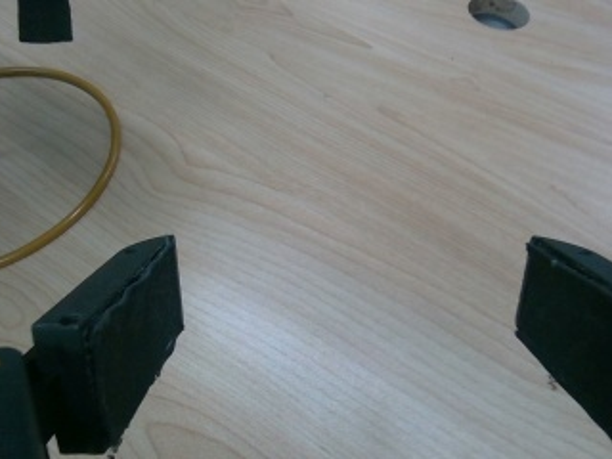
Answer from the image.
Which is the more faraway one, the spot at <215, 196> or the spot at <578, 94>?
spot at <578, 94>
Which of the two, the spot at <471, 121> or the spot at <226, 433>, is further from the camera?
spot at <471, 121>
Guess how far the spot at <293, 58> is from the lens. (Unit: meters) A rough figure will do. Digits only.
0.30
From this vantage point, how far off is the spot at <574, 194> (meters)? A rough figure will do. Digits only.
0.24
The spot at <500, 171> — depth (meters)? A rough figure will do. Digits only.
0.25
